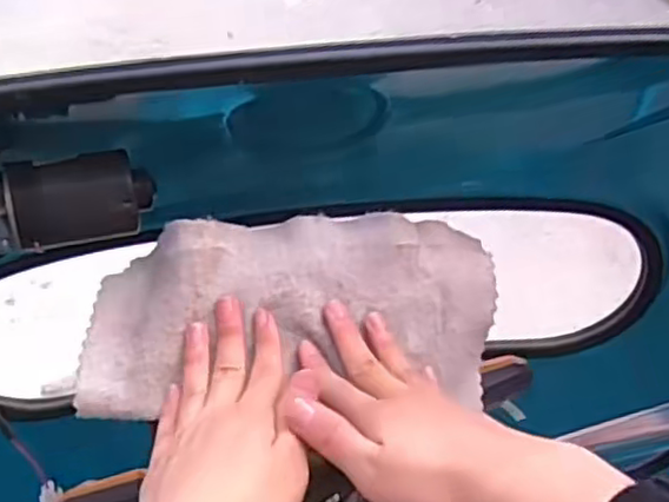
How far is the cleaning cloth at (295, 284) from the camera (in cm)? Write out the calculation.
Edges: (89, 323), (495, 310)
True span ≈ 27.6 cm
Span in pixels = sqrt((495 - 89)^2 + (323 - 310)^2) = 406 px
Focal length ≈ 760 px
Distance = focal length * true span / span in pixels = 760 * 27.6 / 406 = 51.7 cm
